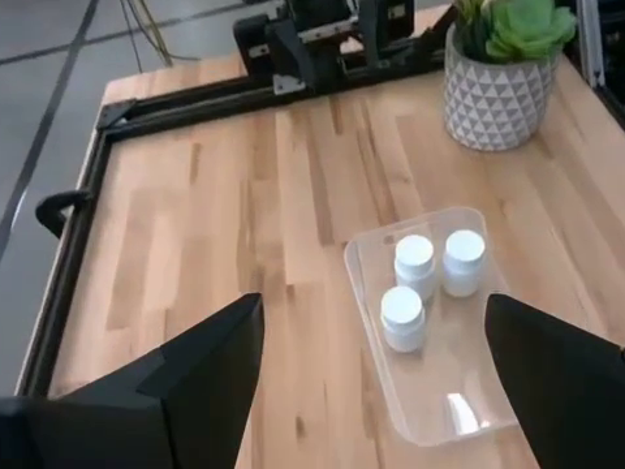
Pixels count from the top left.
**Question:** Left or right: which way must the jaws travel to line up with the basket near [439, 327]?
**Answer:** right

**Question:** In gripper-forward terms, how far away is the basket near [439, 327] from the tips, in centimetres? Number only.
**Answer:** 32.4

**Question:** vertical gripper-frame offset to the basket near [439, 327], in centimetres? Number only. Use signs: + is up.
**Answer:** -20.6

